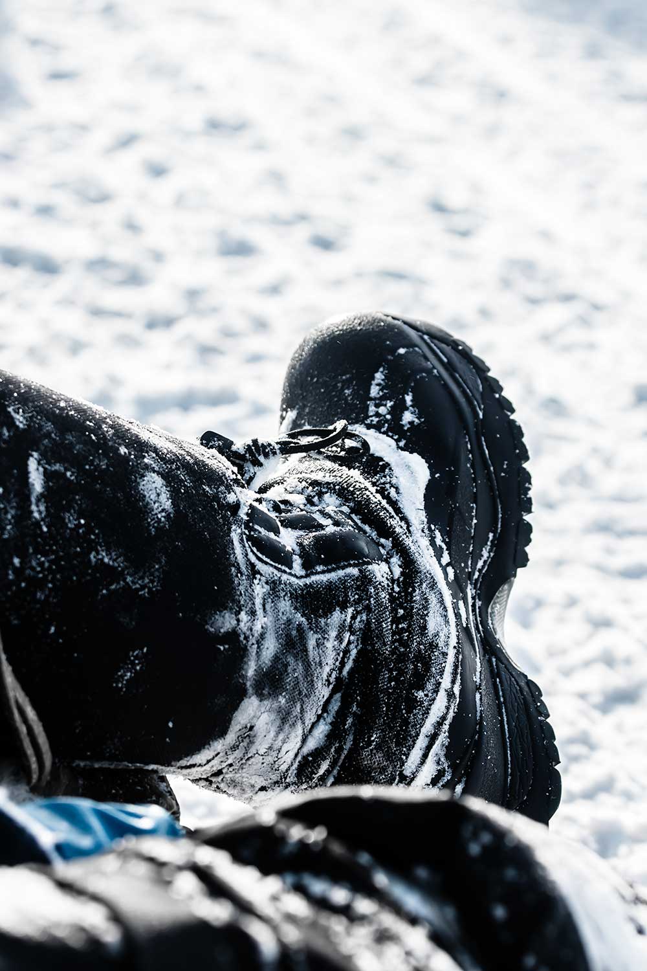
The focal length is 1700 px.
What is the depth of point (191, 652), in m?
0.741
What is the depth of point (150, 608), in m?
0.726
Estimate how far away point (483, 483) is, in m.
1.008
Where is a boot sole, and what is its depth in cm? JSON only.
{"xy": [499, 562], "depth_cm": 101.2}
